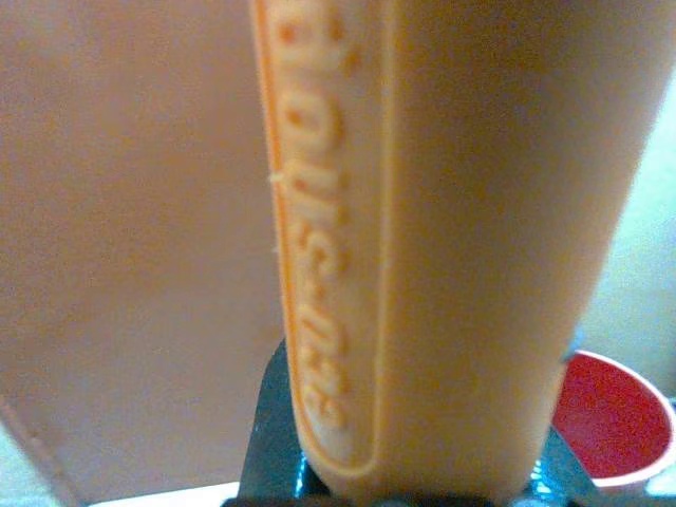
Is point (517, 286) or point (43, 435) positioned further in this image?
point (43, 435)

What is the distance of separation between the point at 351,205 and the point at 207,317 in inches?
28.13

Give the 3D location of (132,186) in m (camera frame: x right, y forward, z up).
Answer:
(-0.297, 0.607, 0.097)

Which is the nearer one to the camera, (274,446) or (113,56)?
(274,446)

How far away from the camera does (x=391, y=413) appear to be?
0.062 m

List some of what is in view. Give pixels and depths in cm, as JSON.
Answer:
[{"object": "grip", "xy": [444, 243], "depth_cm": 5.2}]

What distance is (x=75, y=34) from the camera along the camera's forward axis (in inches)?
20.00

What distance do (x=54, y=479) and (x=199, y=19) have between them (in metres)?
0.937

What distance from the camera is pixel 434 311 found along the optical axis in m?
0.055

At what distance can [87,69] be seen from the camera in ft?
1.730

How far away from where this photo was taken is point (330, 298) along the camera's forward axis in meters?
0.060

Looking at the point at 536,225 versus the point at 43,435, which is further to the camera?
the point at 43,435

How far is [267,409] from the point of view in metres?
0.079

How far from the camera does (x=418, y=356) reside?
0.058m

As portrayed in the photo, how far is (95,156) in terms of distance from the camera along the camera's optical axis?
1.909 ft

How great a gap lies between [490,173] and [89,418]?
96.7cm

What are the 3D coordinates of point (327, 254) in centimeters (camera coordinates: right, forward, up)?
(-0.2, 5.8, 0.0)

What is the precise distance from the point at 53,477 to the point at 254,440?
1.081m
